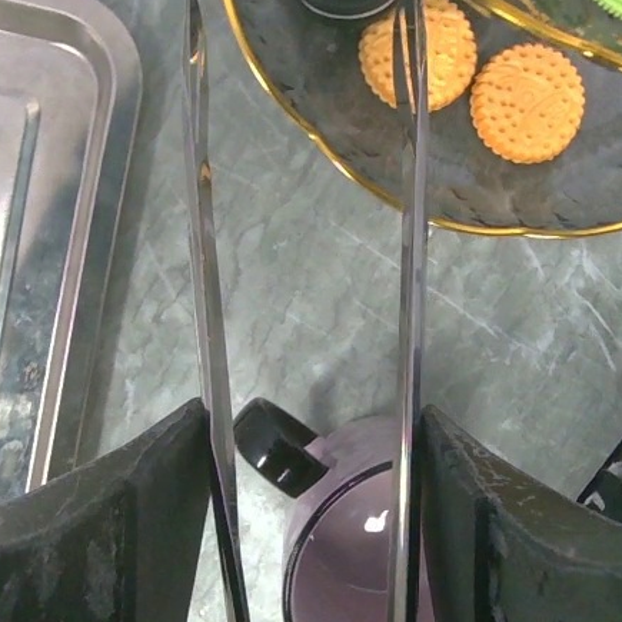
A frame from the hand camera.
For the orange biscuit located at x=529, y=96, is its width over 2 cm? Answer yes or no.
yes
